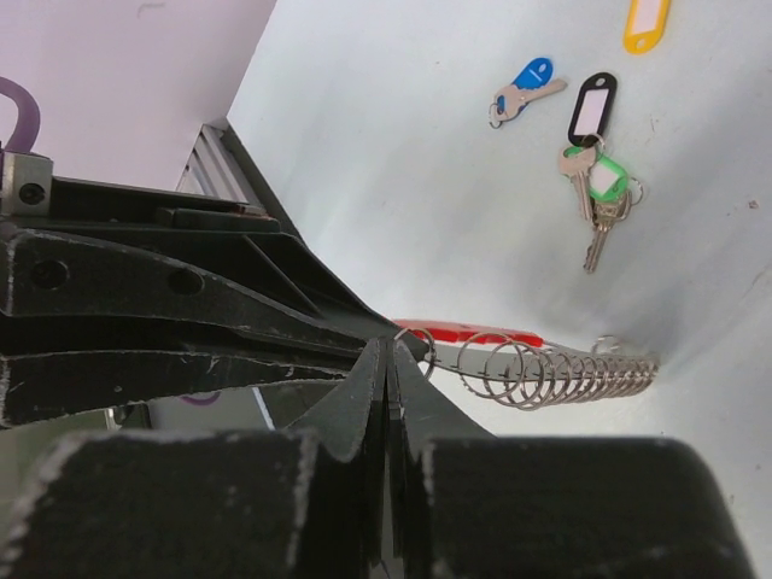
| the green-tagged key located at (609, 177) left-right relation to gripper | right |
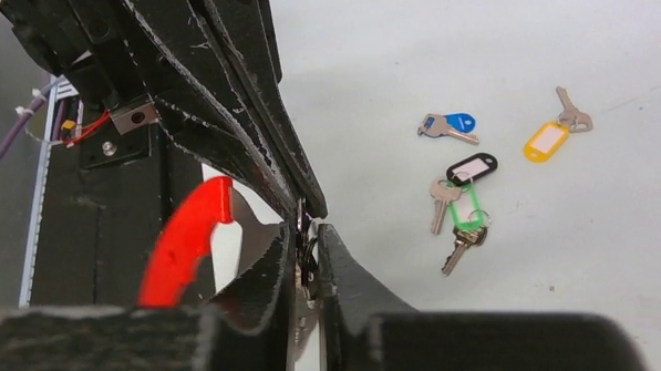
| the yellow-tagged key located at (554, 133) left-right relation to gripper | right |
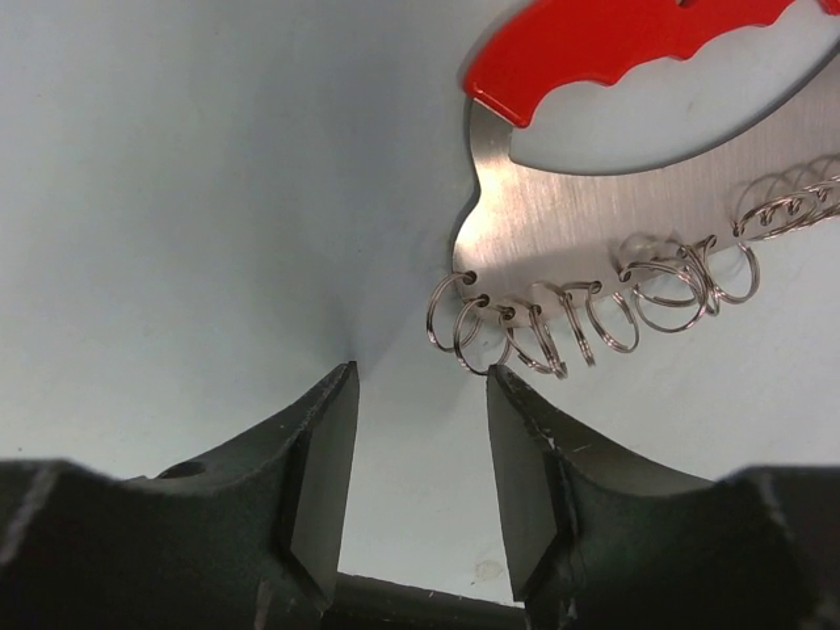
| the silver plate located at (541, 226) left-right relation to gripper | right |
